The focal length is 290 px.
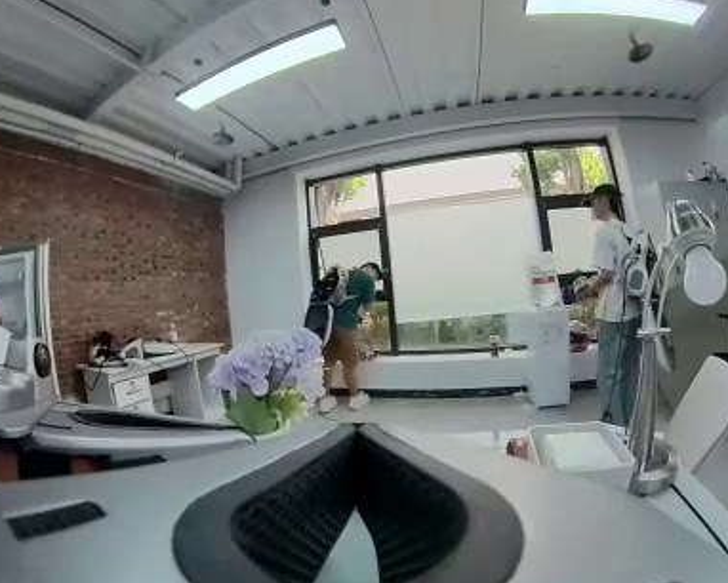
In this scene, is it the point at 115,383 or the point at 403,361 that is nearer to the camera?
the point at 115,383

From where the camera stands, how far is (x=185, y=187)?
2.863 m

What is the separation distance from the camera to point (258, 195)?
331.8 centimetres

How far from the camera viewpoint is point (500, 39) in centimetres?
158.7

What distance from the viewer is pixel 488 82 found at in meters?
2.121

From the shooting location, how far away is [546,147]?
102.63 inches

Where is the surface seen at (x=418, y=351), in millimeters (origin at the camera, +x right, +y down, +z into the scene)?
(588, 652, 3057)

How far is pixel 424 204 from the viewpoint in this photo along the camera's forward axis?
3.019 meters

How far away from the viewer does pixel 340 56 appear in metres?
1.789

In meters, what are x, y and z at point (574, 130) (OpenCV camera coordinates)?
(2.141, -1.630, 2.313)

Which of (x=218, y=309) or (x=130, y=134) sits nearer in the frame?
(x=130, y=134)

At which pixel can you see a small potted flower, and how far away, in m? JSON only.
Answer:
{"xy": [262, 378], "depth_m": 0.279}

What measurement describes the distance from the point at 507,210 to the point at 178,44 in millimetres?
3109

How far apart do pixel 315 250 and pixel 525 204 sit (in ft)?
7.797

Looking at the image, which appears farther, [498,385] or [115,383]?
[498,385]

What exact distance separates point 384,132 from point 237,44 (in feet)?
5.346

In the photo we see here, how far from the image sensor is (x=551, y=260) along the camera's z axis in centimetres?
216.8

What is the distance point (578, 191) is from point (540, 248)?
775 millimetres
